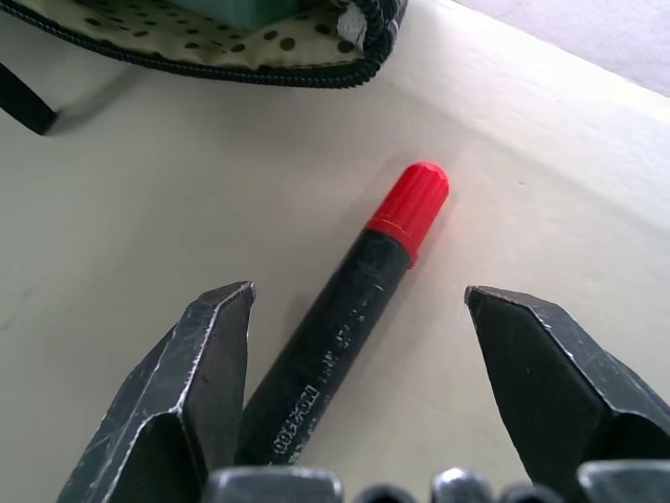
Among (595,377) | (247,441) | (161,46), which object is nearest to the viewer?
(595,377)

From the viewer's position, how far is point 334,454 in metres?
0.118

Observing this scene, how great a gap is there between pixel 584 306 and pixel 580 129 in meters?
0.075

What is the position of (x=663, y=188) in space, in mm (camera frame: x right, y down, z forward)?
(126, -24, 154)

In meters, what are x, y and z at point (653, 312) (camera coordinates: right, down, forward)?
(0.107, 0.020, 0.135)

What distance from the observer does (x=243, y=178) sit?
0.153 metres

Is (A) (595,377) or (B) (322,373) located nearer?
(A) (595,377)

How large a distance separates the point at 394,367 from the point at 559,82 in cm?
14.1

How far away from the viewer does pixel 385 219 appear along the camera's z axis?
13.3 centimetres

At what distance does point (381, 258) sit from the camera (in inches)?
5.01

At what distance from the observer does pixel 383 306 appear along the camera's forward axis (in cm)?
12.7

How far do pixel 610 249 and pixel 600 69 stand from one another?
86 millimetres

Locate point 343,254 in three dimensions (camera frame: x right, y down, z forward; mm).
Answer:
(5, 1, 142)

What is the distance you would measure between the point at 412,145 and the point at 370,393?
0.306ft

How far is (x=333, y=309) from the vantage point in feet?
0.400

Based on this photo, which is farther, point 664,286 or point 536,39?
point 536,39

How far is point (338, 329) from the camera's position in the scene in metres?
0.119

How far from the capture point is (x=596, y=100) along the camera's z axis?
0.170m

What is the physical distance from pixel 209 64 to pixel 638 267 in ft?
0.539

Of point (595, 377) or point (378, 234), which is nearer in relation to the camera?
point (595, 377)

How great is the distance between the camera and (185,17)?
0.157m

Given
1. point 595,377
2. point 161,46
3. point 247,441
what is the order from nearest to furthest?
point 595,377 < point 247,441 < point 161,46
